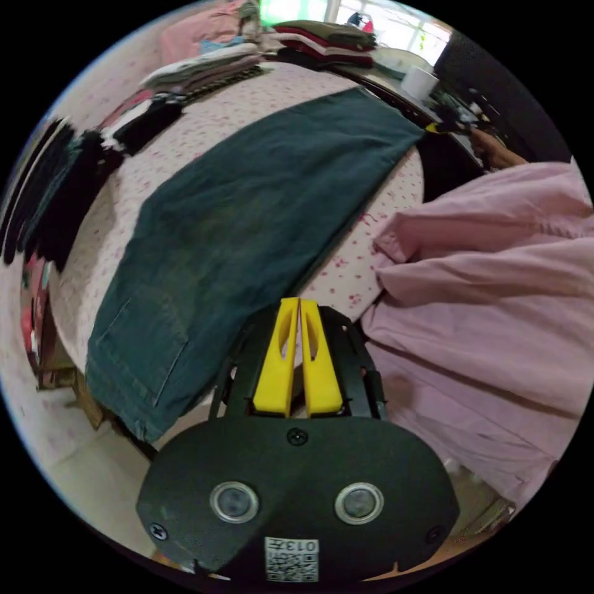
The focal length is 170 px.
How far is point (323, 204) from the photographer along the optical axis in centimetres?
20.7

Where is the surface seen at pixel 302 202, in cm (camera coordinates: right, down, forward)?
(0.4, -13.1, 20.7)

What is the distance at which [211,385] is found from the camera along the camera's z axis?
0.192 meters

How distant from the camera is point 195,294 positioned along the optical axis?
196 mm

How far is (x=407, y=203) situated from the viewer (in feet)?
0.771

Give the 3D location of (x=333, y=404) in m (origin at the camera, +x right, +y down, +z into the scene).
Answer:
(0.014, 0.040, 0.061)

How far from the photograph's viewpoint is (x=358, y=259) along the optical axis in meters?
0.221

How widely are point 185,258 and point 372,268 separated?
25.2 cm

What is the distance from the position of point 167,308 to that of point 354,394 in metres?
0.235

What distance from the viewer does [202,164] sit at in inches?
7.78

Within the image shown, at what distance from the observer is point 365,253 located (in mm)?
223

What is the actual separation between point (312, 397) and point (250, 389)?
2.6cm

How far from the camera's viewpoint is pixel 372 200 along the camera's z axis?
230 millimetres

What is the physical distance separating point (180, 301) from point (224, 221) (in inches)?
4.66

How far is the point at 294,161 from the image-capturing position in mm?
210

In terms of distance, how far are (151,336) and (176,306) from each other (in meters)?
0.059

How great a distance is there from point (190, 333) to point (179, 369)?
0.051 m

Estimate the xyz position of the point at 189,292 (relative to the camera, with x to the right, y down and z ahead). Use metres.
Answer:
(-0.139, -0.011, 0.195)
